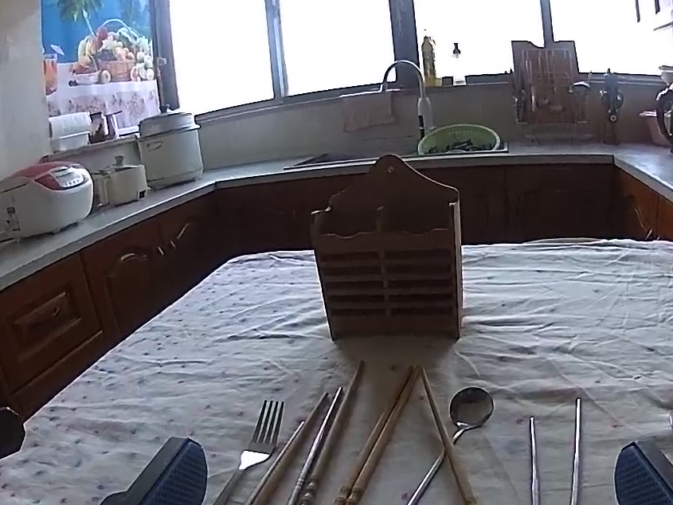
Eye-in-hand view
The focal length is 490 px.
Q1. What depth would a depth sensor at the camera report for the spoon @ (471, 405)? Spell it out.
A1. three hundred eighty-four millimetres

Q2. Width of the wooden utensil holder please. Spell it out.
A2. one hundred fifty millimetres

